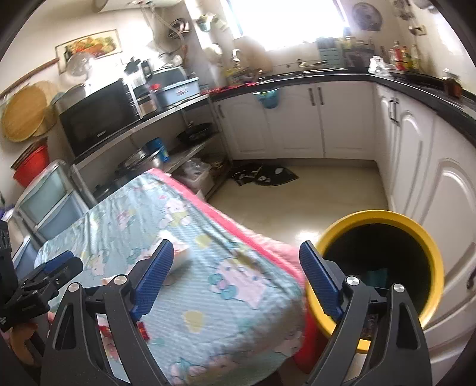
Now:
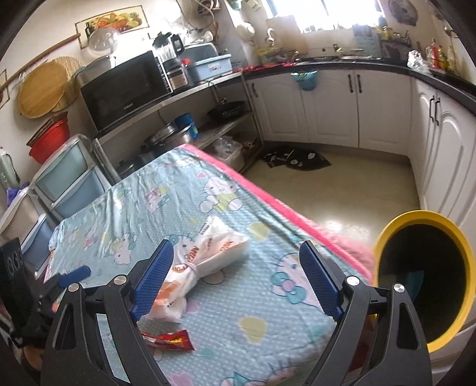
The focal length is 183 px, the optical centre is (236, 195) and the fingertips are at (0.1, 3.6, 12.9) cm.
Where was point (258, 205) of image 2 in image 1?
[203, 220]
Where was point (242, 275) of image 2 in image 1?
[187, 277]
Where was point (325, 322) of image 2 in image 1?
[253, 315]
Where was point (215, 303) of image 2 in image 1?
[166, 300]
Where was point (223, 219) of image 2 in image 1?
[175, 233]
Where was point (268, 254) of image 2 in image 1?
[208, 259]
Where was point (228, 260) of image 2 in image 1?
[174, 265]
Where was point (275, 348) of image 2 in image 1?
[211, 336]
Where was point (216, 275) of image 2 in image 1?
[167, 279]
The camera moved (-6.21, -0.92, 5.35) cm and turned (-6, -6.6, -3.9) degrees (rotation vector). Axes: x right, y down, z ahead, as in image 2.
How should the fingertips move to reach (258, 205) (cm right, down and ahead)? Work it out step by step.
Match in image 1: (203, 220)
Lens distortion: small
With the camera's turn undone = (203, 220) rotated by (6, 6.6, 3.9) degrees = (224, 199)
Parallax in x = 224 - 258 = -34 px
Pixels from centre = 224 - 236 = -12 px
Depth = (focal length * move right - pixels from centre * move ahead) / parallax = (183 * (-6.21) - (-12) * 5.35) / (-34) = (-1136.43 - (-64.2)) / (-34) = -1072.23 / (-34) = 31.5 cm
Right of the camera: about 3.8 cm
Down from the camera: about 1.9 cm
From the fingertips = (right, down, depth) - fingertips = (3.8, 1.9, 31.5) - (0.1, 3.6, 12.9) = (3.7, -1.7, 18.6) cm
If I closed now, would that point be between the fingertips? no
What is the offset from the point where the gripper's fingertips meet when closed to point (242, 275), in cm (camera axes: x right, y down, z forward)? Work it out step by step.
Match in image 1: (187, 277)
Lens distortion: too large to triangulate
Depth by eye: about 22.7 cm
Right of the camera: about 0.8 cm
Down from the camera: about 10.7 cm
From the fingertips = (right, down, depth) - fingertips = (0.8, 10.7, 22.7) - (0.1, 3.6, 12.9) = (0.7, 7.1, 9.8) cm
If I closed now, would that point be between the fingertips? no
